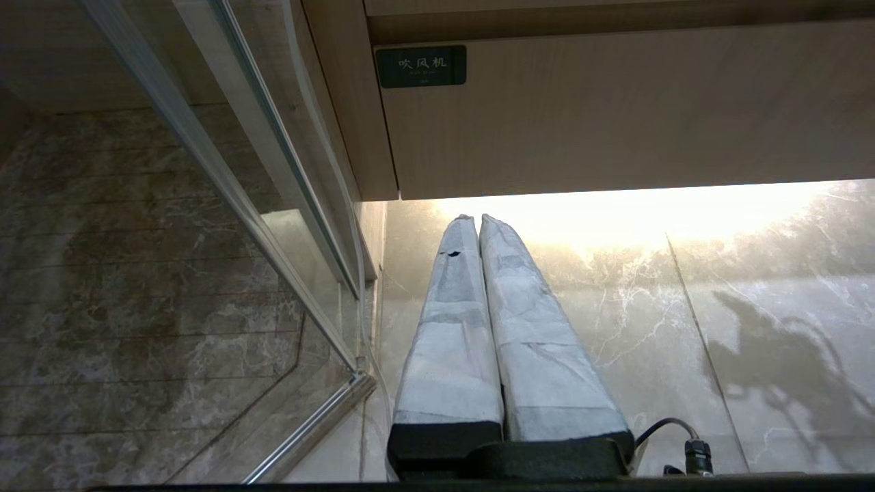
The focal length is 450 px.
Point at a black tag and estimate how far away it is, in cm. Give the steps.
Position in the image: (411, 67)
Edges: (378, 69), (466, 65)
Span in pixels = √((466 − 378)² + (69 − 65)²) = 88 px
True span ≈ 9.8 cm
Depth = focal length × true span ÷ span in pixels = 450 × 9.8 ÷ 88 = 50.1 cm
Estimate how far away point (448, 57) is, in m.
0.49
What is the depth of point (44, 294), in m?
0.84
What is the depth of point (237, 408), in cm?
70.8
